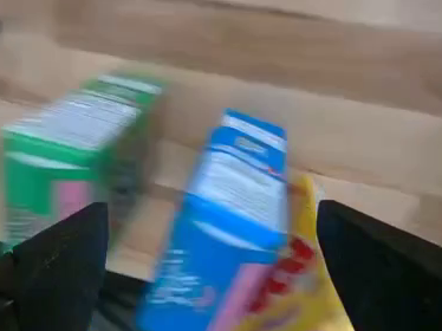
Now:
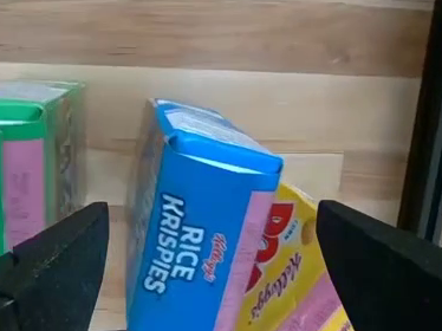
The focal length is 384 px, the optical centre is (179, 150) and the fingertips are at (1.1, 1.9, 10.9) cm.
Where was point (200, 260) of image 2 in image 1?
[193, 297]
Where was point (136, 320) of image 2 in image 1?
[140, 319]
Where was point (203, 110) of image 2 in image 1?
[266, 133]
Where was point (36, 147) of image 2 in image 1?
[85, 182]
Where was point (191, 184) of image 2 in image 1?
[193, 245]
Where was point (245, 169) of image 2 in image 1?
[243, 242]
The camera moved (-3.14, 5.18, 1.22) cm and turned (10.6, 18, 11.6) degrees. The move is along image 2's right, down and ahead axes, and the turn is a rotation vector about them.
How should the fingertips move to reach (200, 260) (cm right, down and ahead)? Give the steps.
Same point in image 1: (193, 297)
Lens distortion: small
Without the rotation = (193, 297) rotated by (-10.6, -18, -11.6) degrees = (107, 398)
Parallax in y = 398 − 260 = 138 px
Pixels from centre = 398 − 150 = 248 px
Depth = (focal length × move down − pixels from centre × move ahead) / parallax = (384 × 5.18 − 248 × 1.22) / 138 = (1989.12 − 302.56) / 138 = 1686.56 / 138 = 12.2 cm
Right of the camera = (x − centre x) × depth / focal length = (200 − 179) × 12.2 / 384 = 0.7 cm
Down from the camera = (y − centre y) × depth / focal length = (260 − 150) × 12.2 / 384 = 3.5 cm
From the fingertips = (right, down, depth) − fingertips = (0.7, 3.5, 12.2) − (1.1, 1.9, 10.9) = (-0.4, 1.6, 1.3) cm
Between the fingers? no
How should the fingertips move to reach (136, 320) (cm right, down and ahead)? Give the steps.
Same point in image 1: (140, 319)
Lens distortion: small
Without the rotation = (140, 319) rotated by (-10.6, -18, -11.6) degrees = (49, 449)
Parallax in y = 449 − 320 = 129 px
Pixels from centre = 449 − 150 = 299 px
Depth = (focal length × move down − pixels from centre × move ahead) / parallax = (384 × 5.18 − 299 × 1.22) / 129 = (1989.12 − 364.78) / 129 = 1624.34 / 129 = 12.6 cm
Right of the camera = (x − centre x) × depth / focal length = (136 − 179) × 12.6 / 384 = -1.4 cm
Down from the camera = (y − centre y) × depth / focal length = (320 − 150) × 12.6 / 384 = 5.6 cm
From the fingertips = (right, down, depth) − fingertips = (-1.4, 5.6, 12.6) − (1.1, 1.9, 10.9) = (-2.5, 3.7, 1.7) cm
Between the fingers? no
